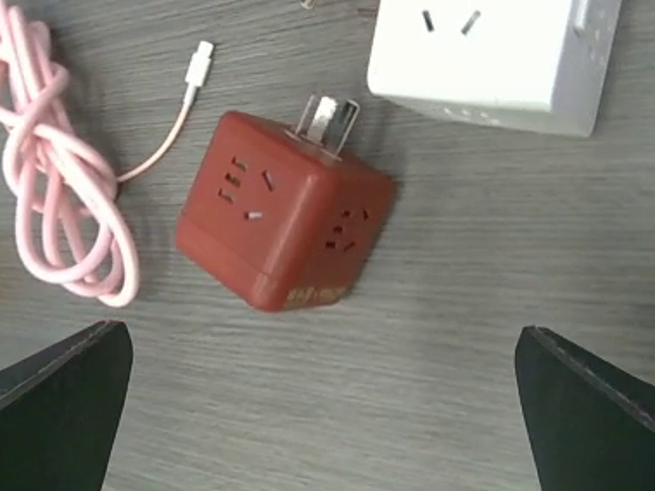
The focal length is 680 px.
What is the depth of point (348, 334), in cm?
28.4
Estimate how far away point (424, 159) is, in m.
0.265
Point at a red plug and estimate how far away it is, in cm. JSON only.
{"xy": [284, 213], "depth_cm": 23.1}
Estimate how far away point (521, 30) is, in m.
0.187
